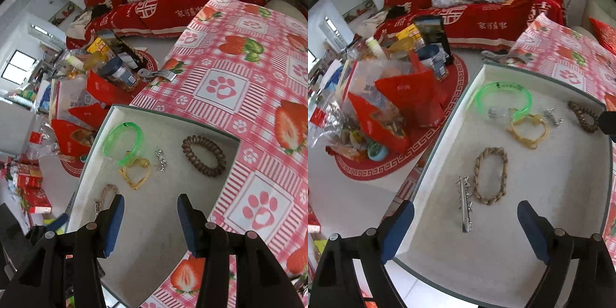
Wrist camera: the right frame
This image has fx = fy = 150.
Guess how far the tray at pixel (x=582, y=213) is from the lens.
Roughly 12.1 cm.
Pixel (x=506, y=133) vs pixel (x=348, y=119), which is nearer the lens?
Pixel (x=506, y=133) is nearer.
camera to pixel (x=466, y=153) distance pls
It's about 17.7 cm away.
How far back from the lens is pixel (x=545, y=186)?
Roughly 14.5 cm.
